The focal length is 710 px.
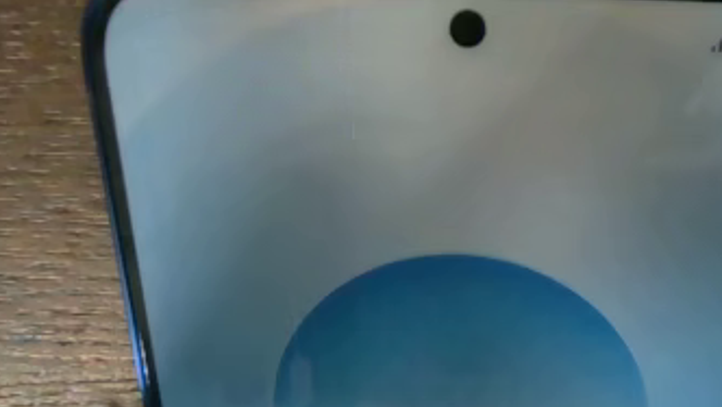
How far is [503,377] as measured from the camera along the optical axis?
3.05 inches

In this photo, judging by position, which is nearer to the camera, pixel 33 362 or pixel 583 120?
pixel 583 120

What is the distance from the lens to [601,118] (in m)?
0.067

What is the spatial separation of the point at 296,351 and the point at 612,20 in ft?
0.159

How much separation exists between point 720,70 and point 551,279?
0.027m

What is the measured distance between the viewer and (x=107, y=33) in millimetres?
75

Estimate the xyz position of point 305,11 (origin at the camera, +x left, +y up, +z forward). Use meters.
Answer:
(0.005, 0.018, 0.071)

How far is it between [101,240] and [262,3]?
39 millimetres

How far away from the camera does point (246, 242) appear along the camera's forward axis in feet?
0.257

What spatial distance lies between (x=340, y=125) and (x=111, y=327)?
0.045 meters

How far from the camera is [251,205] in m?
0.077

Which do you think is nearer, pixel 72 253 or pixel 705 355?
pixel 705 355

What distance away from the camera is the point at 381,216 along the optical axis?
0.075m

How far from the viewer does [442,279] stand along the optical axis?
0.248 feet

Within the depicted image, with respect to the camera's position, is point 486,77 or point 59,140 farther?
point 59,140

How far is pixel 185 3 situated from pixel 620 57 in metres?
0.042

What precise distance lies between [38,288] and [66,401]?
0.055 feet

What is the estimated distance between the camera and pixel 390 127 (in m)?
0.072

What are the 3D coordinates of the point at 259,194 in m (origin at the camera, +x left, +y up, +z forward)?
(0.010, 0.001, 0.076)

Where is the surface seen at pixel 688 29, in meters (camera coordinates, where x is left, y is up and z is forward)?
(-0.031, 0.017, 0.064)

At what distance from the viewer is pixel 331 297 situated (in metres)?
0.078
